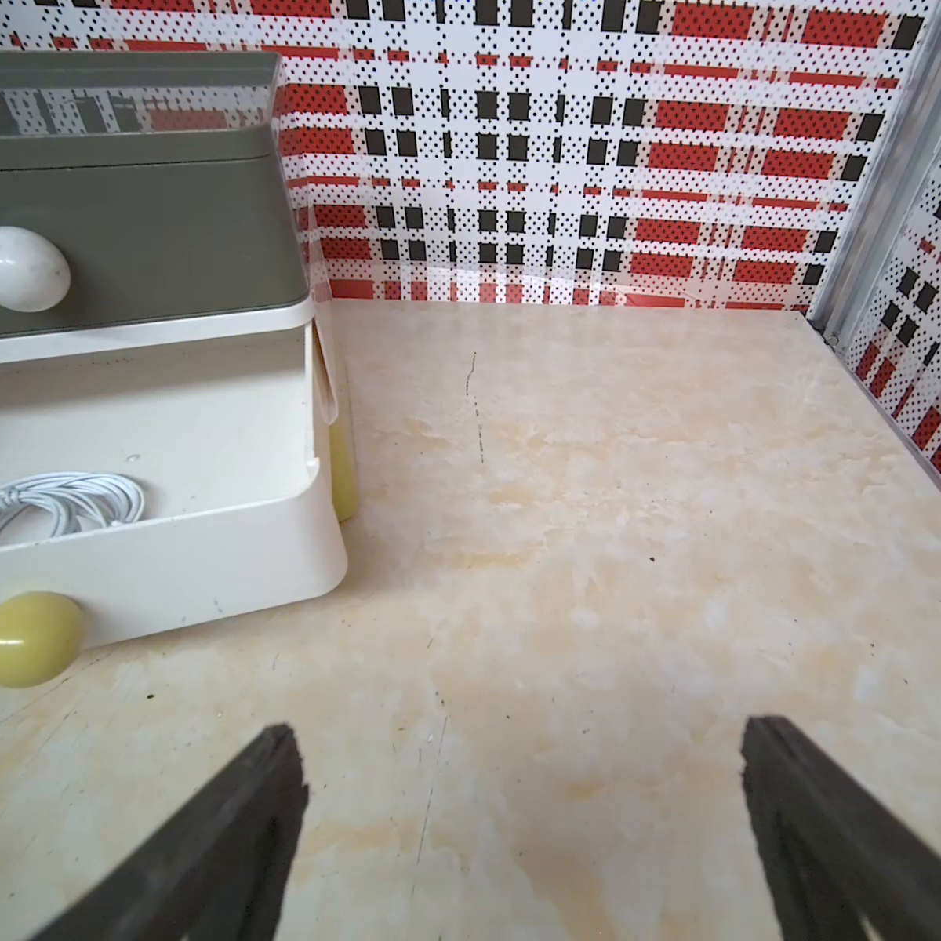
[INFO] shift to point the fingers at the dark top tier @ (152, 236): left: 15 cm; up: 7 cm
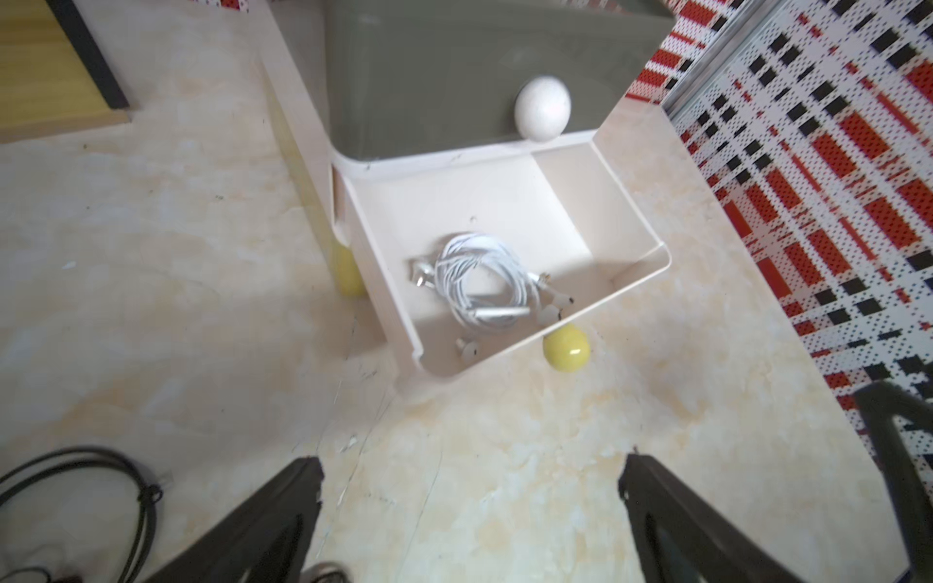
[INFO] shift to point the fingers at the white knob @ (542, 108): right: 4 cm; up: 9 cm
